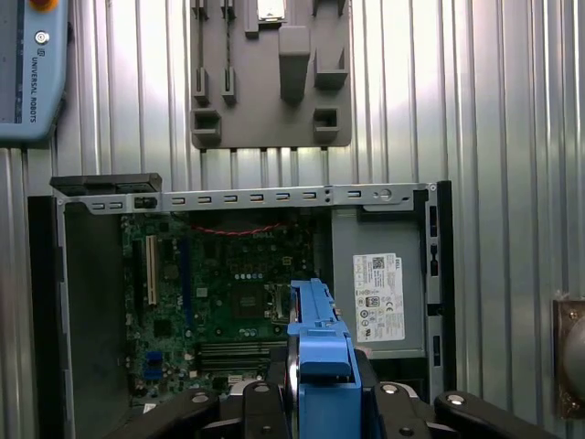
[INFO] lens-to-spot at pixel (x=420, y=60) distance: 18.7 in
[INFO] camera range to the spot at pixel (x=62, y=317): 12.2 in
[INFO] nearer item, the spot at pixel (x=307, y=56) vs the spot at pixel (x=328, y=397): the spot at pixel (x=328, y=397)
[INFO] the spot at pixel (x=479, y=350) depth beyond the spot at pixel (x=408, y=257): 6.2 in
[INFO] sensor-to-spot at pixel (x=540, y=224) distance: 18.7 in
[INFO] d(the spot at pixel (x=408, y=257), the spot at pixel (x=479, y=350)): 10.1 in
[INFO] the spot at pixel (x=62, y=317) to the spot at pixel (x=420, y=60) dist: 19.7 in
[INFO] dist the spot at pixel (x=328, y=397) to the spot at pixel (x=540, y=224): 19.0 in
